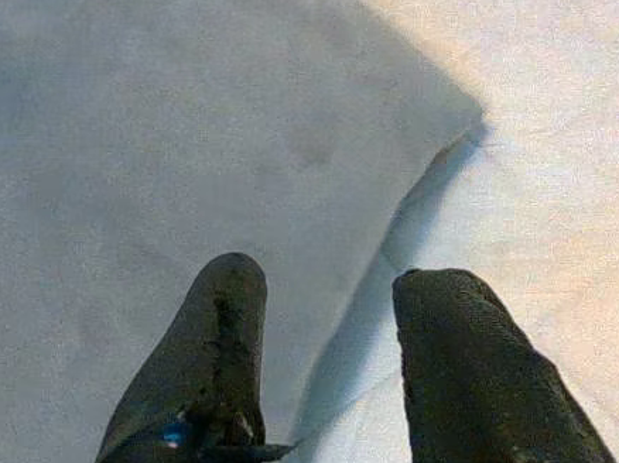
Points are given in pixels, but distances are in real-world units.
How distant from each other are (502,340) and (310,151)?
0.222 metres

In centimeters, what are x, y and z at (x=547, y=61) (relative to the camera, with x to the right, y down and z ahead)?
(15.8, -11.3, 38.4)

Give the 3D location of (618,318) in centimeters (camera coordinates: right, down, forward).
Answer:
(12.9, 3.6, 24.2)

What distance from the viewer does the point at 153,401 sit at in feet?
0.220

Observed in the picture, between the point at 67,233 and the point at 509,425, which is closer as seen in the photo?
the point at 509,425

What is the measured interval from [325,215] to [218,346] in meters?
0.206

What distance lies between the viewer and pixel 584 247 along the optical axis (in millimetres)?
272

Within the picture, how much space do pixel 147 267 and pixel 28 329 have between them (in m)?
0.048

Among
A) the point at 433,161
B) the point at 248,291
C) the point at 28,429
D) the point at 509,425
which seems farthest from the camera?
the point at 433,161

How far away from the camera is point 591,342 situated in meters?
0.239

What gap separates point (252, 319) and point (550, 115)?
31.4 centimetres

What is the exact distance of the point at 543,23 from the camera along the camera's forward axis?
0.417 meters

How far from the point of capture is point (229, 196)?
0.832 ft

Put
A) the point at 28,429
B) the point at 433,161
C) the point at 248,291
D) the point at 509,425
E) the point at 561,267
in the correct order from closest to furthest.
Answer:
the point at 509,425, the point at 248,291, the point at 28,429, the point at 561,267, the point at 433,161

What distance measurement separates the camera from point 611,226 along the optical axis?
0.900 feet

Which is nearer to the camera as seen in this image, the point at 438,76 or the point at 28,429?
the point at 28,429

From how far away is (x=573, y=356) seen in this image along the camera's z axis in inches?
9.35

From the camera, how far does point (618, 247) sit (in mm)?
265

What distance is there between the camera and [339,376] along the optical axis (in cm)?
26.4

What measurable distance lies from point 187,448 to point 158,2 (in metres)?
0.265

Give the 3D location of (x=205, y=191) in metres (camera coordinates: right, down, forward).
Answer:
(-0.046, -0.018, 0.249)

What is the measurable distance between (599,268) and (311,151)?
14.5 centimetres

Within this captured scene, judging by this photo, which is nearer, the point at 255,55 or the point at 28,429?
the point at 28,429
